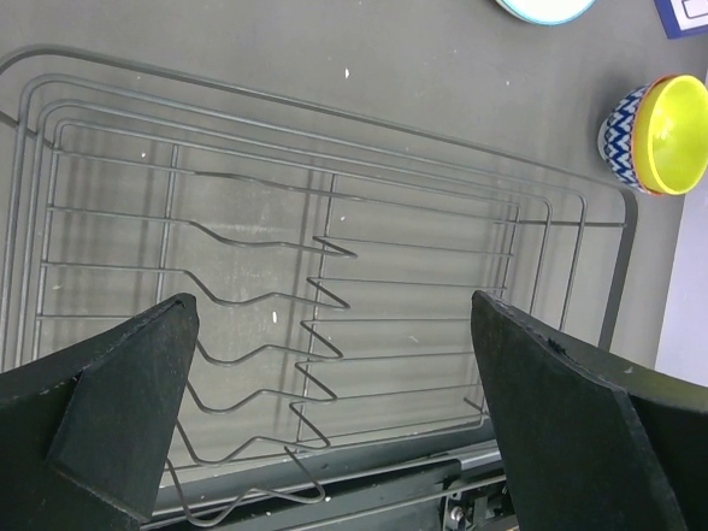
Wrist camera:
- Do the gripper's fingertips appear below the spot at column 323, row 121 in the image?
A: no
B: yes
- B: yes
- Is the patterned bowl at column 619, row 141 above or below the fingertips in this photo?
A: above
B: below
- A: above
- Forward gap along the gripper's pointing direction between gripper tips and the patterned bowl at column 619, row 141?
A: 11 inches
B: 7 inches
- A: 11 inches
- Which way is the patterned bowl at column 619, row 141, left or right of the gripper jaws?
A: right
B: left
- A: right
